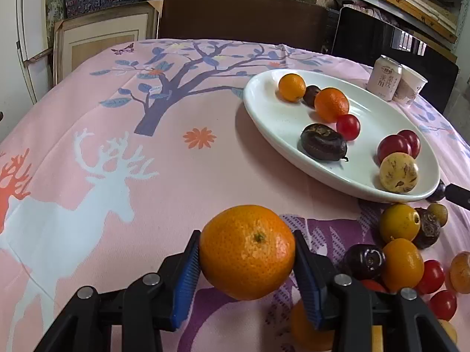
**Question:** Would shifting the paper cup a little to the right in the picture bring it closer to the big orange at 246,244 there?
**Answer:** No

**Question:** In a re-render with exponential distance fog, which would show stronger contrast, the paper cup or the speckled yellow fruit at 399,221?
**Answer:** The speckled yellow fruit

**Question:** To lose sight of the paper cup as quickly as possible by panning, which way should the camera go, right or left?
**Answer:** Left

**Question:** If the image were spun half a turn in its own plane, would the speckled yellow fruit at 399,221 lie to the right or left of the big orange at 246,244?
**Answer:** Left

